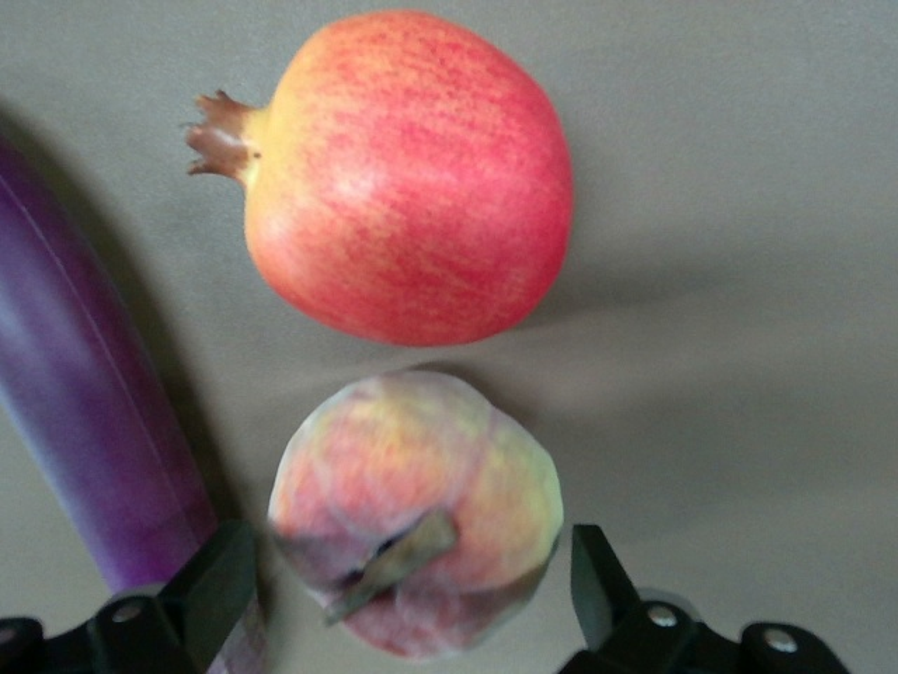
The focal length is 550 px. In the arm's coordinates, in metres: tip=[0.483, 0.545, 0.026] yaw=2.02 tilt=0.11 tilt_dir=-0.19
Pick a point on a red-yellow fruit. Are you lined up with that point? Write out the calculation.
Red-yellow fruit: pixel (407, 177)
Going straight down, the gripper lands at: (416, 536)
Error right in the picture: about 0.005 m
Error up in the picture: about 0.101 m
Picture right, in the arm's axes = (cos(yaw), sin(yaw)) = (cos(2.02), sin(2.02)) = (-0.434, 0.901)
Picture up, in the arm's axes = (-sin(yaw), cos(yaw)) = (-0.901, -0.434)
Move = error right * picture right + error up * picture up = 0.005 * (-0.434, 0.901) + 0.101 * (-0.901, -0.434) = (-0.093, -0.039) m
Goal = tip + move = (0.483, 0.545) + (-0.093, -0.039) = (0.390, 0.506) m
Length of the move = sqrt((-0.093)^2 + (-0.039)^2) = 0.101 m
Lined up (within 0.02 m)? 0.101 >= 0.02, so no
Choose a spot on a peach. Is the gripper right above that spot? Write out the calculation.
Peach: pixel (416, 532)
Going straight down, the gripper lands at: (416, 536)
Error right in the picture: about 0.004 m
Error up in the picture: about 0.019 m
Picture right, in the arm's axes = (cos(yaw), sin(yaw)) = (cos(2.02), sin(2.02)) = (-0.434, 0.901)
Picture up, in the arm's axes = (-sin(yaw), cos(yaw)) = (-0.901, -0.434)
Move = error right * picture right + error up * picture up = 0.004 * (-0.434, 0.901) + 0.019 * (-0.901, -0.434) = (-0.019, -0.005) m
Goal = tip + move = (0.483, 0.545) + (-0.019, -0.005) = (0.464, 0.540) m
Length of the move = sqrt((-0.019)^2 + (-0.005)^2) = 0.01965 m
Lined up (within 0.02 m)? 0.01965 < 0.02, so yes
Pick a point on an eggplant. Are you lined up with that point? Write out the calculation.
Eggplant: pixel (84, 407)
Going straight down, the gripper lands at: (416, 536)
Error right in the picture: about -0.095 m
Error up in the picture: about 0.042 m
Picture right, in the arm's axes = (cos(yaw), sin(yaw)) = (cos(2.02), sin(2.02)) = (-0.434, 0.901)
Picture up, in the arm's axes = (-sin(yaw), cos(yaw)) = (-0.901, -0.434)
Move = error right * picture right + error up * picture up = -0.095 * (-0.434, 0.901) + 0.042 * (-0.901, -0.434) = (0.003, -0.104) m
Goal = tip + move = (0.483, 0.545) + (0.003, -0.104) = (0.486, 0.441) m
Length of the move = sqrt(0.003^2 + (-0.104)^2) = 0.104 m
Lined up (within 0.02 m)? 0.104 >= 0.02, so no
